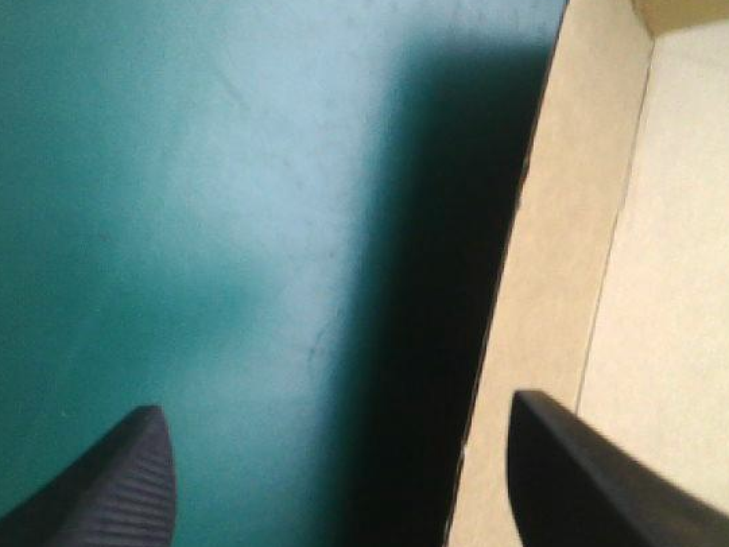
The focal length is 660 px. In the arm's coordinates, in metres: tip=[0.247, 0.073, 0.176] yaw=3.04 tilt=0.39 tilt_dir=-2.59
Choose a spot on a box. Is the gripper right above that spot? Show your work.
Box: pixel (631, 315)
Spot straight below the gripper: (229, 325)
Gap right in the picture ≈ 0.169 m
Gap up in the picture ≈ -0.011 m
Picture right, in the arm's axes = (cos(yaw), sin(yaw)) = (cos(3.04), sin(3.04)) = (-0.995, 0.101)
Picture up, in the arm's axes = (-sin(yaw), cos(yaw)) = (-0.101, -0.995)
Move = gap right * picture right + gap up * picture up = 0.169 * (-0.995, 0.101) + (-0.011) * (-0.101, -0.995) = (-0.167, 0.028) m
Target = tip + move = (0.247, 0.073) + (-0.167, 0.028) = (0.080, 0.101) m
Length of the move = sqrt((-0.167)^2 + 0.028^2) = 0.169 m
Lined up (within 0.02 m)? 0.169 >= 0.02, so no
